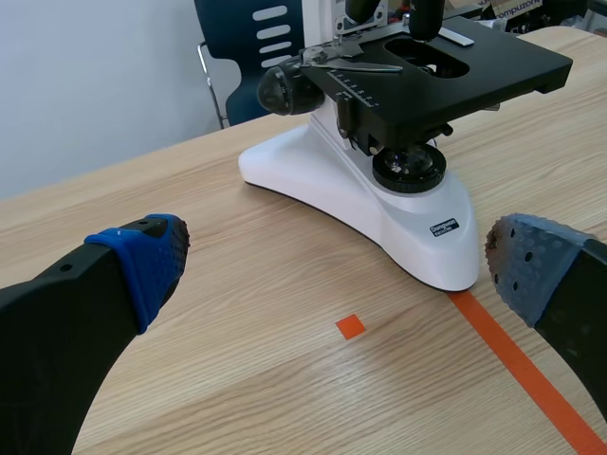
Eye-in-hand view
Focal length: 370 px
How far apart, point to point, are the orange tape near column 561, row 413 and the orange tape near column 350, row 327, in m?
0.161
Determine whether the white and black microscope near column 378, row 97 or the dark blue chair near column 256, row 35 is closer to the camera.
white and black microscope
